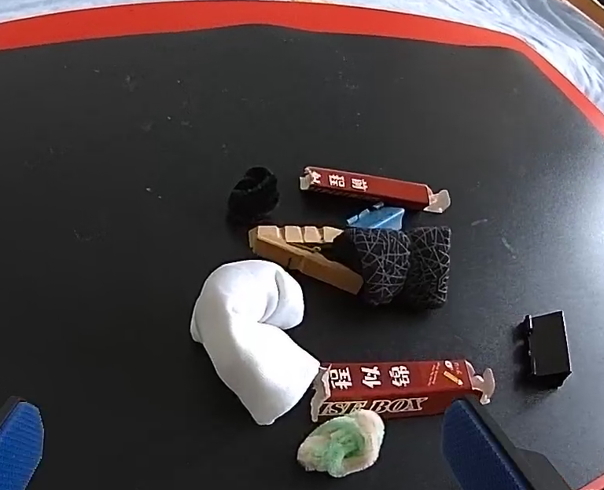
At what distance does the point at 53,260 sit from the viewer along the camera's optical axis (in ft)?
0.751

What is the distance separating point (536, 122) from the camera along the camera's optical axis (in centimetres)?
42.9

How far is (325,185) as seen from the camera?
28.2cm

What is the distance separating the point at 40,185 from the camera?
259 millimetres

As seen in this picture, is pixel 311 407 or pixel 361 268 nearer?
pixel 311 407

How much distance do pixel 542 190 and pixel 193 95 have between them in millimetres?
281

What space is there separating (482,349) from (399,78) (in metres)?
0.271

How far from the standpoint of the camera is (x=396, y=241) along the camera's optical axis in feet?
0.761

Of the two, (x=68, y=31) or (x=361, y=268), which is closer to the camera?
(x=361, y=268)

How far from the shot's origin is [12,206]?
246 mm

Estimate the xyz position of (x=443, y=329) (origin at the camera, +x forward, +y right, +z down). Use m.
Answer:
(0.250, 0.076, 0.044)

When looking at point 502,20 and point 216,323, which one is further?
point 502,20

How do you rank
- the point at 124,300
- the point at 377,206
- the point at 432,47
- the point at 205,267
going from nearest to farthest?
the point at 124,300 → the point at 205,267 → the point at 377,206 → the point at 432,47

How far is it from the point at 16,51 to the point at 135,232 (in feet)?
0.839

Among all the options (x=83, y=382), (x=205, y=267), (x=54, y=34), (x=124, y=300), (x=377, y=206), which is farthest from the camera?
(x=54, y=34)

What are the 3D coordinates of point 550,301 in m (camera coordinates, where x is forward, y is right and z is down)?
(0.280, 0.160, 0.033)

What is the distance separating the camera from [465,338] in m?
0.249

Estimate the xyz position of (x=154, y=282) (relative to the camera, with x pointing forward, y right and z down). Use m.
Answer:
(0.234, -0.073, 0.018)

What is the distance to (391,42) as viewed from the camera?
0.468 metres

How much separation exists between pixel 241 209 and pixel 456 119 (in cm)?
22.9

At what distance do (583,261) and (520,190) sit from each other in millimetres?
73

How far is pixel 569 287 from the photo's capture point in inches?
11.49

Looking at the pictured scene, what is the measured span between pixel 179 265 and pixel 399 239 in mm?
112
